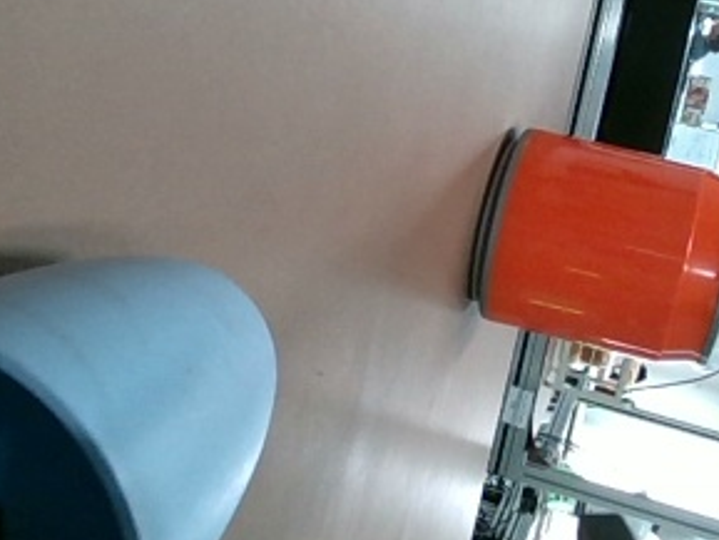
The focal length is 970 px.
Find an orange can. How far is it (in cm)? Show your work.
Pixel: (605, 245)
Endpoints: (583, 340), (630, 150)
Apparent size = √((630 - 583)² + (340 - 150)²) = 196 px
Physical size ≈ 16.7 cm
Distance = focal length × physical size / apparent size = 970 × 16.7 / 196 = 82.6 cm
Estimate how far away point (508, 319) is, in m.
0.853
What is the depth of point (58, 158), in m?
0.231
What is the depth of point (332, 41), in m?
0.392
